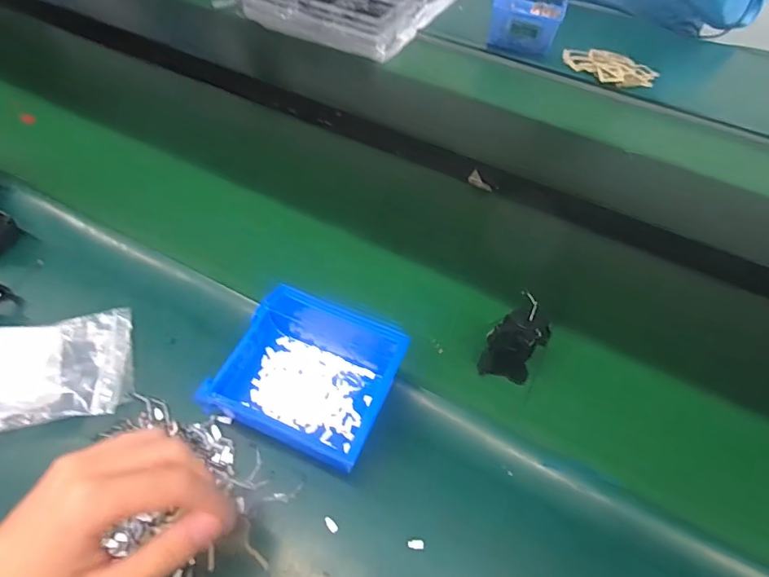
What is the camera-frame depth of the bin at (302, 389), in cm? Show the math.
Edges: (203, 382), (360, 456)
True span across the view ≈ 14.9 cm
Apparent span = sqrt((360 - 203)^2 + (456 - 382)^2) = 174 px
Focal length ≈ 460 px
Distance from the camera = focal length * true span / apparent span = 460 * 14.9 / 174 = 39.4 cm
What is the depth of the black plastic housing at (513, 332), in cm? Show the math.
Edges: (529, 291), (481, 375)
True span across the view ≈ 8.9 cm
Apparent span = sqrt((529 - 481)^2 + (375 - 291)^2) = 97 px
Distance from the camera = focal length * true span / apparent span = 460 * 8.9 / 97 = 42.2 cm
